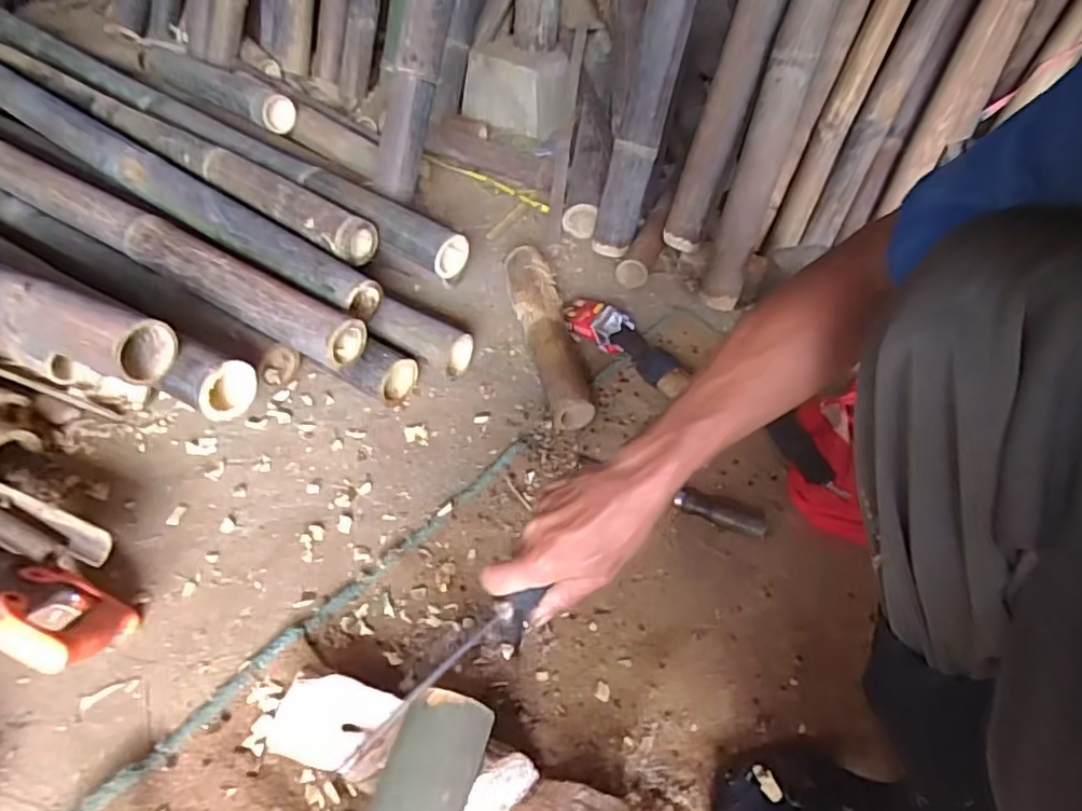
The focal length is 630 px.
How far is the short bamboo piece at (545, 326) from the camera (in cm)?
93.3
